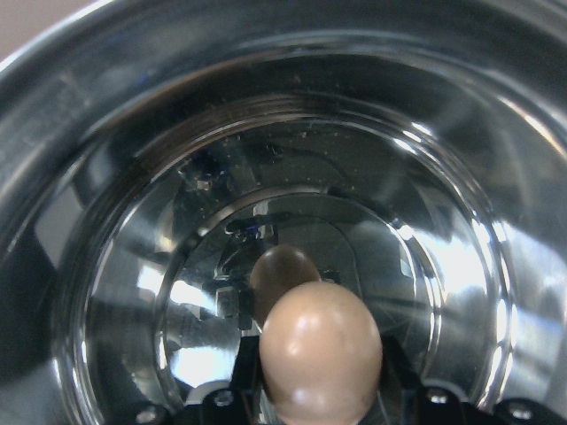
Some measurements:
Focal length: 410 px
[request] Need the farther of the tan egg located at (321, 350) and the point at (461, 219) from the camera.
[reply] The point at (461, 219)
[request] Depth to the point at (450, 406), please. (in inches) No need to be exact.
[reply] Roughly 4in
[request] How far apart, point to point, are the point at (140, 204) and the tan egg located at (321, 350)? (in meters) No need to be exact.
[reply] Roughly 0.08m
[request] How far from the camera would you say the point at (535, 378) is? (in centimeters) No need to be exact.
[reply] Roughly 18cm
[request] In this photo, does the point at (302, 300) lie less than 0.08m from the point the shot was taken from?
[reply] Nope
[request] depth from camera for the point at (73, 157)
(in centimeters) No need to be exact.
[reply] Roughly 11cm
